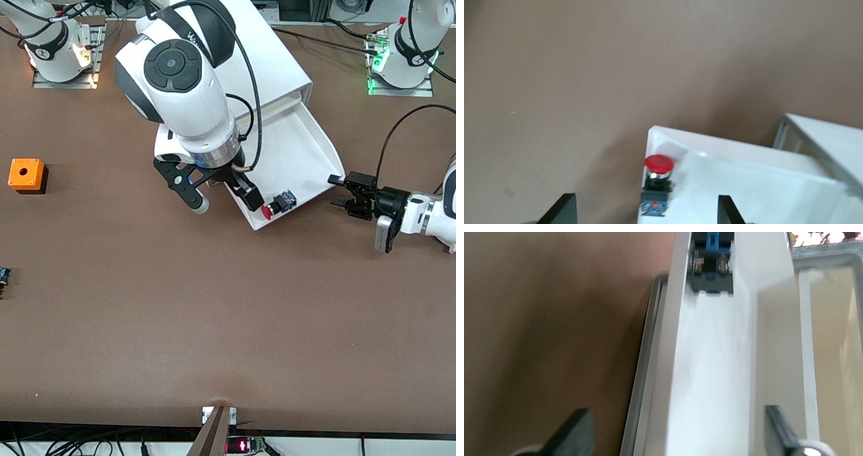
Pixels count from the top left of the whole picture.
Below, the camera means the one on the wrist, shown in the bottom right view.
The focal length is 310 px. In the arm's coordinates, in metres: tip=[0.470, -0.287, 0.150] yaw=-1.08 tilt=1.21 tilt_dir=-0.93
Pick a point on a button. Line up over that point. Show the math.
Button: pixel (713, 240)
Spot straight below the gripper: (664, 413)
Offset right in the image ~ 0.057 m
Offset up in the image ~ 0.107 m
Image right, in the arm's axes = (cos(yaw), sin(yaw)) = (cos(-1.08), sin(-1.08)) = (0.471, -0.882)
Image up, in the arm's axes = (-sin(yaw), cos(yaw)) = (0.882, 0.471)
Move = offset right * image right + offset up * image up = 0.057 * (0.471, -0.882) + 0.107 * (0.882, 0.471) = (0.121, 0.000) m
Goal = tip + move = (0.470, -0.287) + (0.121, 0.000) = (0.591, -0.287) m
Distance to move = sqrt(0.121**2 + 0.000**2) = 0.121 m
Lined up to begin with (within 0.02 m)? 0.121 >= 0.02, so no
